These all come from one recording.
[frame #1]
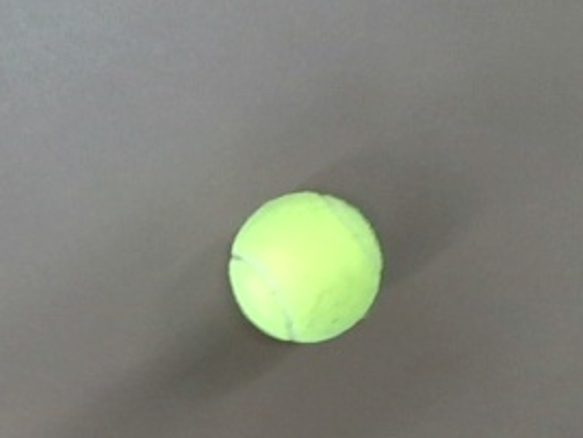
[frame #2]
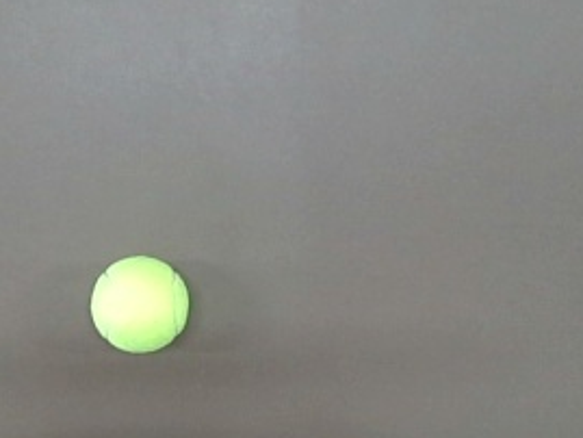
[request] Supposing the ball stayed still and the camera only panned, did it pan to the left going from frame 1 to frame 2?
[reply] no
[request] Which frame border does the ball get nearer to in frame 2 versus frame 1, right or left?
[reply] left
